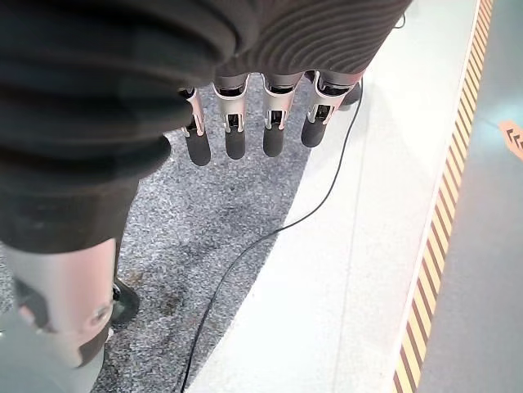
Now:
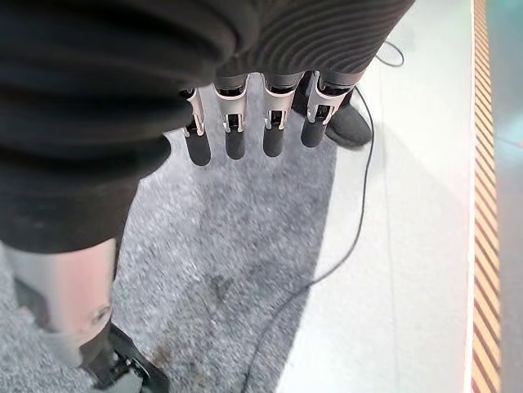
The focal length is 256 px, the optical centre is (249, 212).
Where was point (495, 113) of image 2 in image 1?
[481, 94]
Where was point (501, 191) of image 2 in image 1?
[469, 167]
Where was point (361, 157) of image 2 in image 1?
[346, 116]
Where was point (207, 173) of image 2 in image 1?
hidden
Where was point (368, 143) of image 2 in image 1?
[356, 103]
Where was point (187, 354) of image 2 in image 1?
[158, 278]
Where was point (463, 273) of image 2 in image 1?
[418, 235]
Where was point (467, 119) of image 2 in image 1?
[452, 94]
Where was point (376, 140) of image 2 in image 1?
[363, 102]
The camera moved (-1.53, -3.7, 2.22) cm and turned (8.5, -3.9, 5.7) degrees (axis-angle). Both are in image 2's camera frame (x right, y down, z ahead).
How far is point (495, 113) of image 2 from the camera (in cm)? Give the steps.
In image 1: (481, 94)
Lens distortion: small
Without the rotation = (481, 94) rotated by (-8.5, 3.9, -5.7) degrees = (487, 109)
Parallax in x = 487 − 495 = -8 px, too small to triangulate
Depth by eye ≈ 101.7 cm
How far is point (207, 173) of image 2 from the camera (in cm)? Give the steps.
In image 1: hidden, so can't triangulate
Depth by eye ≈ 60.8 cm
